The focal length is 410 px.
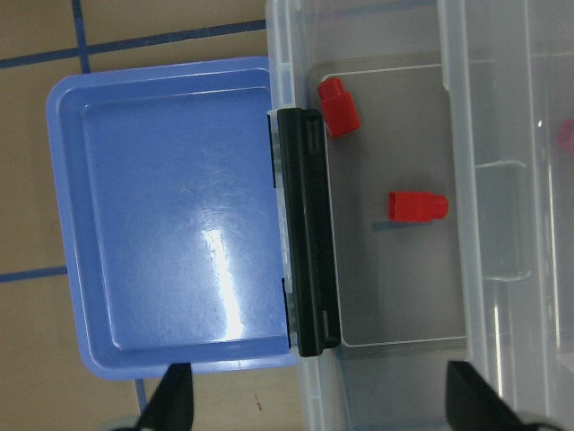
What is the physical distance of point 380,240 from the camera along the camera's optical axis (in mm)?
473

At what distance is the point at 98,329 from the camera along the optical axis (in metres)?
0.477

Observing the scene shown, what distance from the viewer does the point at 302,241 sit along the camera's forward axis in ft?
0.988

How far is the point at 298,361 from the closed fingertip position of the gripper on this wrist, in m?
0.163

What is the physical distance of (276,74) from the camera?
0.301 meters

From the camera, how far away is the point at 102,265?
484mm

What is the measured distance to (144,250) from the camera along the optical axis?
0.481 m

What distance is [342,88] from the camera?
1.427 feet

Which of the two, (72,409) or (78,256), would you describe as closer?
(78,256)

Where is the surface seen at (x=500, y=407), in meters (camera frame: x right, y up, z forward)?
(0.058, -0.053, 0.113)

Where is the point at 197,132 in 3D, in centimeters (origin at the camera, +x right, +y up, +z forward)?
(-10.5, 9.3, 46.8)

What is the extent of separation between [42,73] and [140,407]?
16.00 inches

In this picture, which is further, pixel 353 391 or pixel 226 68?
pixel 353 391

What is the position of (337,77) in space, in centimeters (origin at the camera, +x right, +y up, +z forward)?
(5.2, 15.2, 45.9)

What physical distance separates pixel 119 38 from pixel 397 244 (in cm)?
39.1

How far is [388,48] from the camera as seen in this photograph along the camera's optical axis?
455 millimetres

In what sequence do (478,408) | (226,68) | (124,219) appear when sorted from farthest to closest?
(124,219), (226,68), (478,408)

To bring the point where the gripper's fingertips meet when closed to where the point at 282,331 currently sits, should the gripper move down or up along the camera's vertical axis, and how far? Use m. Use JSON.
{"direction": "down", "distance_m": 0.078}

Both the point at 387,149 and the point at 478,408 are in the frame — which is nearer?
the point at 478,408

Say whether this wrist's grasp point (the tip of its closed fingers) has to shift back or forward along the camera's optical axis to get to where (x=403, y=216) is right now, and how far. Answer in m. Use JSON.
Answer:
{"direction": "forward", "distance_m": 0.274}

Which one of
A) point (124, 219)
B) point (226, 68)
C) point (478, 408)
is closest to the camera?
point (478, 408)

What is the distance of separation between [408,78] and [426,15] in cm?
6.9

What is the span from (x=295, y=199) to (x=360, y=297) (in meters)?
0.222

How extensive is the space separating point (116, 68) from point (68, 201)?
15.9cm

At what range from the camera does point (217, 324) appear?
48.6 cm

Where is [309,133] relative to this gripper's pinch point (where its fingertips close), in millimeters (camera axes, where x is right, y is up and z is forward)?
(2, 118, 142)

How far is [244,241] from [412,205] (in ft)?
0.622
